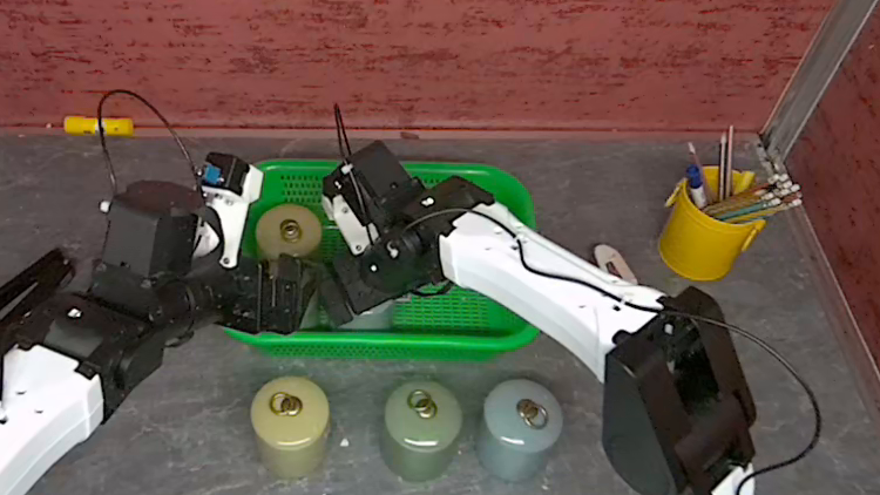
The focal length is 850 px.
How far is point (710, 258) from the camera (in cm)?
106.5
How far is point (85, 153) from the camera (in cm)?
121.7
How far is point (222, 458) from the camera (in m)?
0.926
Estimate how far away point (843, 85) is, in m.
1.136
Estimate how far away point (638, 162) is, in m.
1.216
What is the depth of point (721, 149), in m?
1.036
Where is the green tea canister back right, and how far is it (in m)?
(424, 419), 0.860 m
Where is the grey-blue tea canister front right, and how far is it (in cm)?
(522, 422), 85.5 cm
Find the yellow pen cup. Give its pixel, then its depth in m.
(701, 246), 1.038 m
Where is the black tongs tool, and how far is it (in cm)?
(15, 298), 102.6 cm
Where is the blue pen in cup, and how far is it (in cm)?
(695, 178), 102.9 cm
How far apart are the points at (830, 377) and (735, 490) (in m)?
0.505
